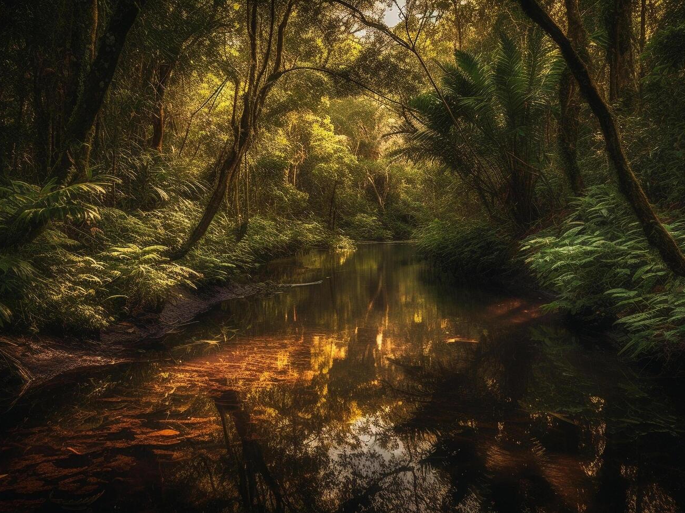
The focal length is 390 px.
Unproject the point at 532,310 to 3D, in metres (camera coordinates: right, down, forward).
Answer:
(3.02, 0.86, 5.96)

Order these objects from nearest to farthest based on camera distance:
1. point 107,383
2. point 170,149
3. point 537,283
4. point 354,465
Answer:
point 354,465 → point 107,383 → point 537,283 → point 170,149

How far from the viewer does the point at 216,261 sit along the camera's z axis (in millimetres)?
7231

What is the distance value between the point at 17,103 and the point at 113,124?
4.02 feet

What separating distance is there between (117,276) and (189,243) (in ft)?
5.69

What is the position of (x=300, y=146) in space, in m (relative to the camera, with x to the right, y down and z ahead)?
(-2.02, -5.47, 19.55)

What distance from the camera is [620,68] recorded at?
6501mm

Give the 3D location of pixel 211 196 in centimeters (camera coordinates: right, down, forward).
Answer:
(-212, -100, 658)

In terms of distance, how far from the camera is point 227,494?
198 cm

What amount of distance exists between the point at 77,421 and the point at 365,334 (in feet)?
10.4

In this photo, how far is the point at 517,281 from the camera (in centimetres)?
795

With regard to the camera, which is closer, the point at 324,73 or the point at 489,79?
the point at 489,79

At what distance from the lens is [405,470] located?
2171 mm

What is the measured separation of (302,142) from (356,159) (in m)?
3.07

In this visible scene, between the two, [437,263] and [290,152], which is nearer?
[437,263]

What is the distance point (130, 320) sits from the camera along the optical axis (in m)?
5.07

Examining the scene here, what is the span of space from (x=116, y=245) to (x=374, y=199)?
92.5ft

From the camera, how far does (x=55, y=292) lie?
12.6 feet

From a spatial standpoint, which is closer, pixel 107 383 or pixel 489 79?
pixel 107 383

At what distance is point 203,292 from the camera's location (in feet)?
23.9

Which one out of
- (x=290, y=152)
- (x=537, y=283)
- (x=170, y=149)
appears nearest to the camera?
(x=537, y=283)

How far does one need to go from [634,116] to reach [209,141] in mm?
10883

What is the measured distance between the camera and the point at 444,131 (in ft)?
28.4
